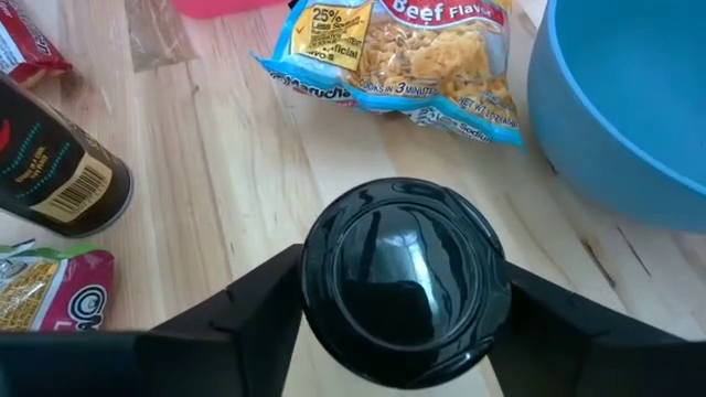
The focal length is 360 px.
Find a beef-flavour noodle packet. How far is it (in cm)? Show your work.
Position in the image: (392, 50)
Edge pixels: (269, 72), (506, 72)
Size in the image = 506 - 269 = 237 px
True size ≈ 11.5 cm
Distance from the camera = focal length * true size / size in the image = 360 * 11.5 / 237 = 17.5 cm
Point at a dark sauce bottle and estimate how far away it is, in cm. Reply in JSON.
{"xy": [55, 165], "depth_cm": 14.7}
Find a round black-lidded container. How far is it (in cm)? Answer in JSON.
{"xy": [404, 281], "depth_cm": 7.5}
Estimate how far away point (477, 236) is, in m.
0.08
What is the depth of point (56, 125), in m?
0.15
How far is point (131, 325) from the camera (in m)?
0.17
